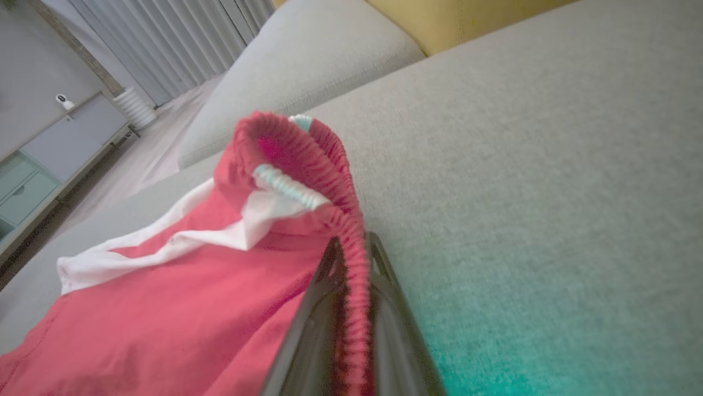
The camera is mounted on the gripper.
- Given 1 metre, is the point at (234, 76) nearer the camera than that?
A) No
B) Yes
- B)
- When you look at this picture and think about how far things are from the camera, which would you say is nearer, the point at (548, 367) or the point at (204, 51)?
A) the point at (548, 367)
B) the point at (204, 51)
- A)
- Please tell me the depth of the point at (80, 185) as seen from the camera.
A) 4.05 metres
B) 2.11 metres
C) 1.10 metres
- B)
